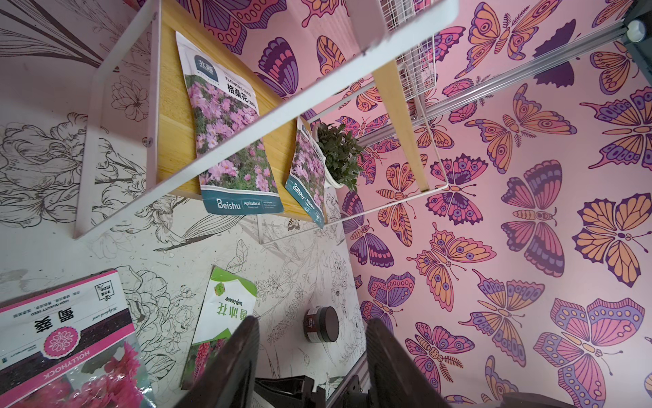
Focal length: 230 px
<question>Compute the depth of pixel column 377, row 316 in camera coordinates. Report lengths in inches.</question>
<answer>Around 33.0 in.</answer>
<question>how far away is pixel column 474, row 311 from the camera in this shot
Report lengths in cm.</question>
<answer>Estimated at 69.4 cm.</answer>
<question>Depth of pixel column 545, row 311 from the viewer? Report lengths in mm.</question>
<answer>615 mm or so.</answer>
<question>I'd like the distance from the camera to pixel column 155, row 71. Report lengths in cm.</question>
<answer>I'd estimate 19.8 cm.</answer>
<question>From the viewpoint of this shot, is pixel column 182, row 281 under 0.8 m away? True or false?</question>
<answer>True</answer>
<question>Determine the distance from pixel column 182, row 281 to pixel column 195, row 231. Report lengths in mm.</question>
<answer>They're about 72 mm apart.</answer>
